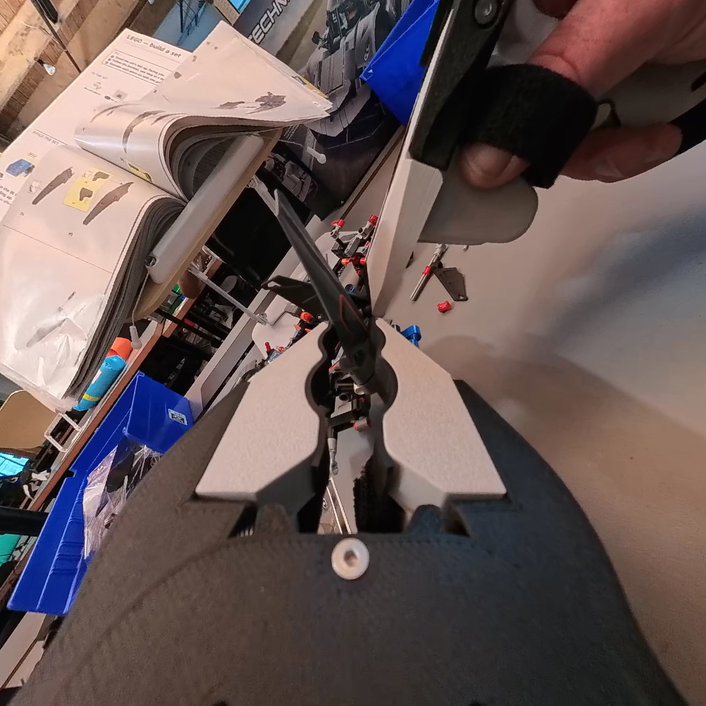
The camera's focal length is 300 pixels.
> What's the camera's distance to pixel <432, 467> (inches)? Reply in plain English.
Measured from the camera, pixel <432, 467> is 2.7 inches away.
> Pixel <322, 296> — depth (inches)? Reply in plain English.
Measured from the camera, pixel <322, 296> is 4.9 inches away.
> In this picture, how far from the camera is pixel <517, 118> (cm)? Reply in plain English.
Measured from the camera, pixel <517, 118> is 9.3 centimetres away.
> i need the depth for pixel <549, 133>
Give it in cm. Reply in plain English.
From where the picture was taken, pixel <549, 133> is about 9.5 centimetres away.
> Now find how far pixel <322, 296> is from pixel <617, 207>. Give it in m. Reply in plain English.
The vector from pixel <617, 207> to pixel <322, 296> has a length of 0.192 metres.
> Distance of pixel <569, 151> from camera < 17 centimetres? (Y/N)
Y
